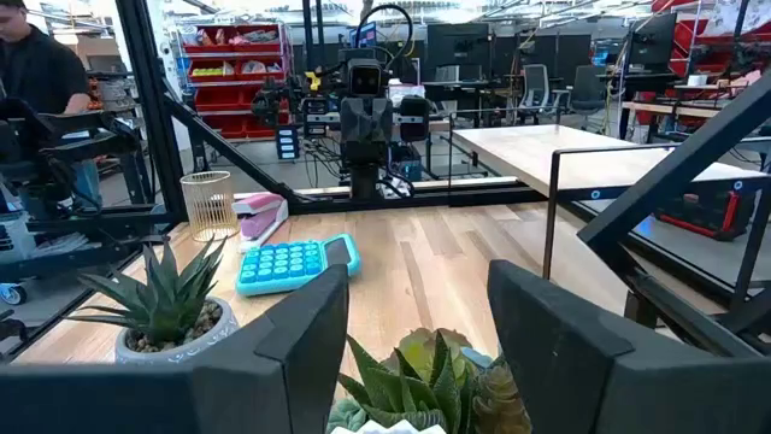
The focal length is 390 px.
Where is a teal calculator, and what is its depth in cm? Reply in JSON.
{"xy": [282, 265], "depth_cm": 49.1}
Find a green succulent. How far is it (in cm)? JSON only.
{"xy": [162, 303], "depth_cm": 28.9}
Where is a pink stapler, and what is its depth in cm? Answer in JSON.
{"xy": [263, 206], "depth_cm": 63.0}
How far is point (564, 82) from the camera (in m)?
4.315
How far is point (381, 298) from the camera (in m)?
0.455
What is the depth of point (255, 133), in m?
5.162
